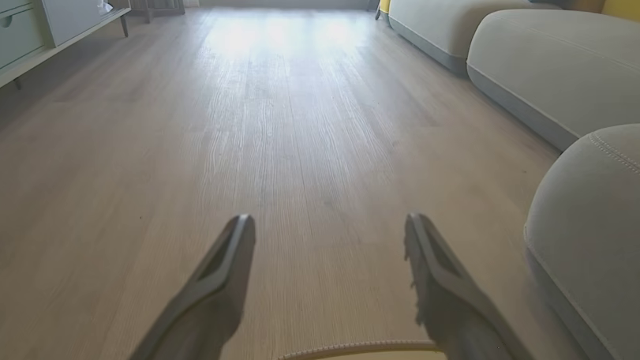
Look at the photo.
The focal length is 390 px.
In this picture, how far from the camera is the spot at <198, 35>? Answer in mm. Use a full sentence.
The depth of the spot at <198, 35> is 2311 mm.

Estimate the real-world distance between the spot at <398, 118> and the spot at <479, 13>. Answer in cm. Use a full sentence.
The distance of the spot at <398, 118> from the spot at <479, 13> is about 67.3 cm.

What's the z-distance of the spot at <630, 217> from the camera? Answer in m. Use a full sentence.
The spot at <630, 217> lies at roughly 0.469 m from the camera.

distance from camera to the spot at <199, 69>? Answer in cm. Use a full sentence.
Looking through the camera, the spot at <199, 69> is about 178.6 cm away.

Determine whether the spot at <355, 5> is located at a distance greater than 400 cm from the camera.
No

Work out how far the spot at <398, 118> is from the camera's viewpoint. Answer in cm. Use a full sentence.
In this image, the depth of the spot at <398, 118> is roughly 136.9 cm.

